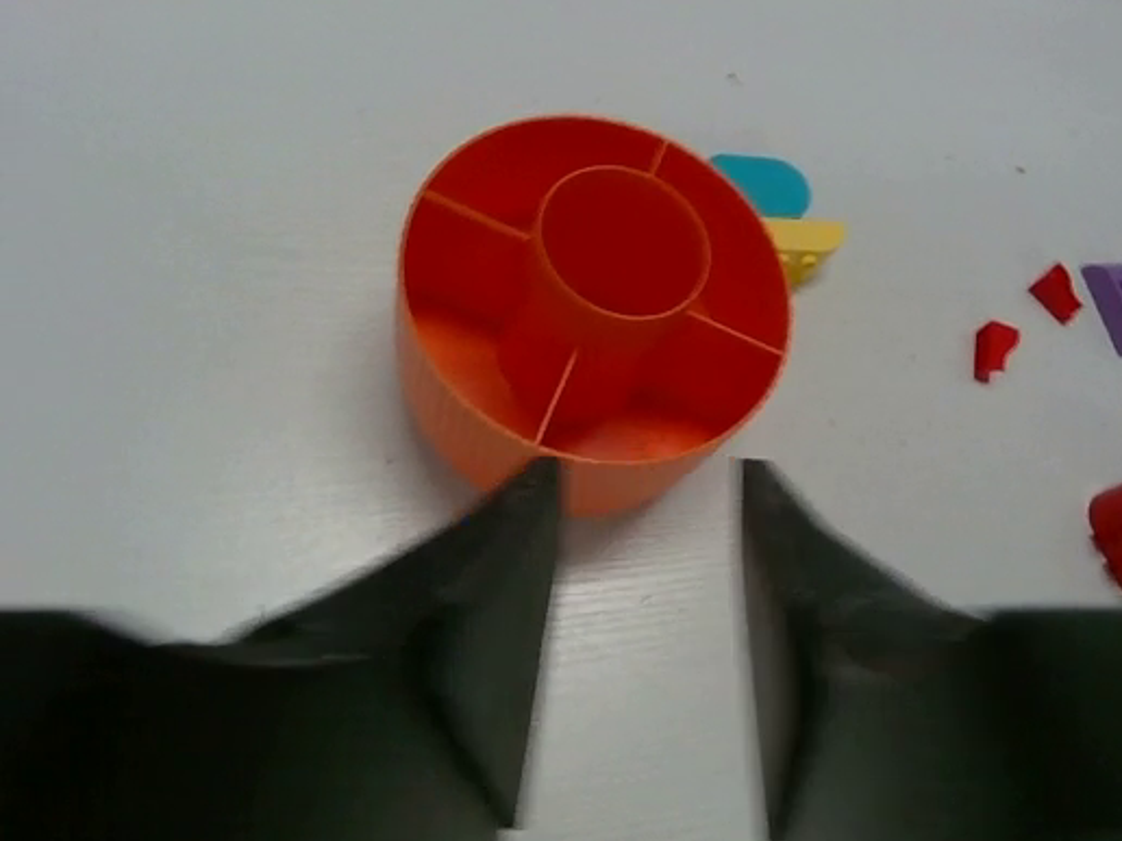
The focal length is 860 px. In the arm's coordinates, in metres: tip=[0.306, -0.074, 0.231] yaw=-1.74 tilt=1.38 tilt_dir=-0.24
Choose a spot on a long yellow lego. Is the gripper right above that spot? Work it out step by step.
Long yellow lego: at (805, 240)
Going straight down, the gripper lands at: (476, 664)
Offset right in the picture ≈ 0.136 m
Offset up in the picture ≈ 0.211 m
Picture right, in the arm's axes = (cos(yaw), sin(yaw)) = (cos(-1.74), sin(-1.74)) = (-0.168, -0.986)
Picture up, in the arm's axes = (-sin(yaw), cos(yaw)) = (0.986, -0.168)
Move = offset right · picture right + offset up · picture up = 0.136 · (-0.168, -0.986) + 0.211 · (0.986, -0.168) = (0.185, -0.170) m
Goal = tip + move = (0.306, -0.074) + (0.185, -0.170) = (0.491, -0.244) m
Length of the move = √(0.185² + (-0.170)²) = 0.251 m
Lined up (within 0.02 m)? 0.251 ≥ 0.02, so no
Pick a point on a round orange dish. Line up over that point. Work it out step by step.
Round orange dish: at (596, 314)
Going straight down, the gripper lands at: (476, 664)
Offset right in the picture ≈ 0.011 m
Offset up in the picture ≈ 0.093 m
Picture right, in the arm's axes = (cos(yaw), sin(yaw)) = (cos(-1.74), sin(-1.74)) = (-0.168, -0.986)
Picture up, in the arm's axes = (-sin(yaw), cos(yaw)) = (0.986, -0.168)
Move = offset right · picture right + offset up · picture up = 0.011 · (-0.168, -0.986) + 0.093 · (0.986, -0.168) = (0.090, -0.026) m
Goal = tip + move = (0.306, -0.074) + (0.090, -0.026) = (0.396, -0.100) m
Length of the move = √(0.090² + (-0.026)²) = 0.094 m
Already lined up (within 0.02 m)? 0.094 ≥ 0.02, so no
